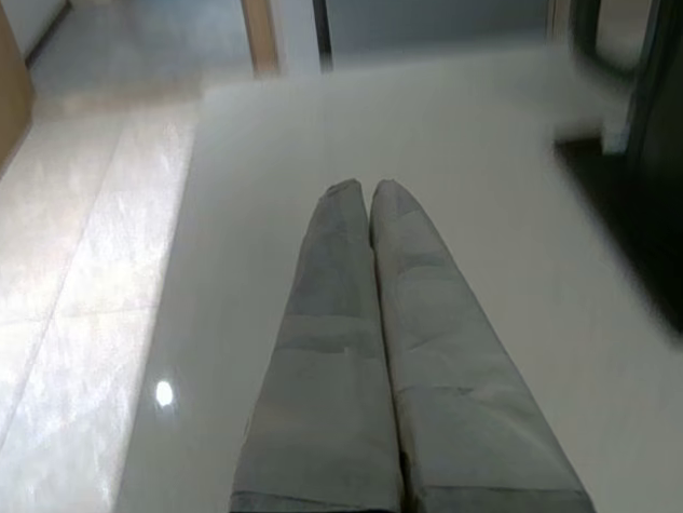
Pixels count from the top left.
measured depth of the point at (x=644, y=111)	1.8ft
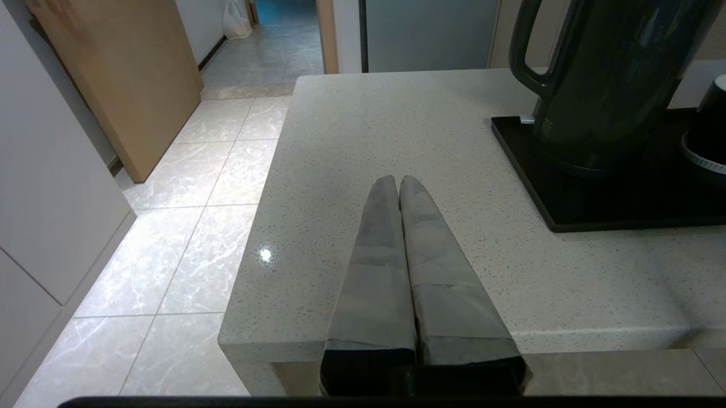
measured depth of the tray at (x=595, y=210)	1.4ft
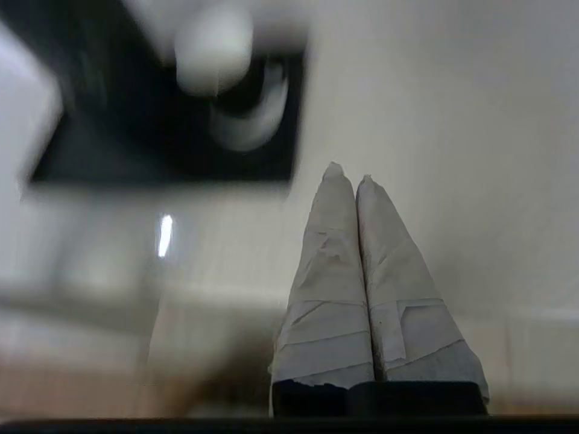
measured depth of the point at (x=84, y=21)	1.3ft
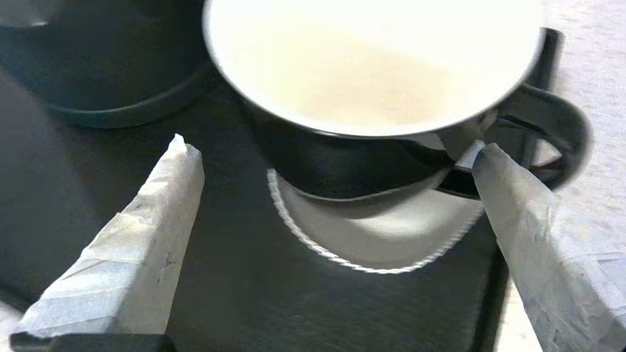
measured depth of the point at (x=505, y=331)	0.5ft
